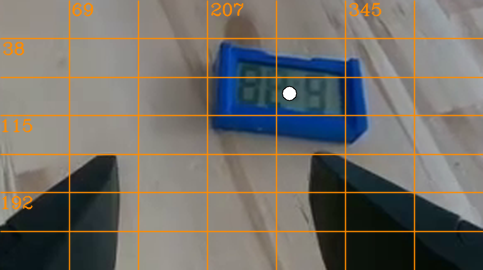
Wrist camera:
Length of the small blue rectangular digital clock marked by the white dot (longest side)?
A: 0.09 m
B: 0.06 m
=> B: 0.06 m
